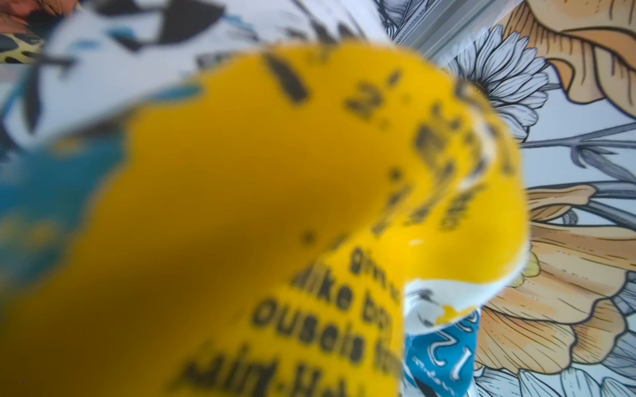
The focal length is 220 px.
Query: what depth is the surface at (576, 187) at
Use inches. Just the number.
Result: 7.6
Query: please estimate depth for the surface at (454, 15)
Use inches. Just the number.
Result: 8.7
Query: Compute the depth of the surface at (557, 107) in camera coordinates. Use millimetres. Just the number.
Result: 192
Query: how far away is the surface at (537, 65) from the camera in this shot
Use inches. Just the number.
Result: 7.7
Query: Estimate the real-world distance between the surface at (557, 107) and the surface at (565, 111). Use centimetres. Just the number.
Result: 0.6
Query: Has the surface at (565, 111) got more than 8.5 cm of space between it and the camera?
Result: Yes.
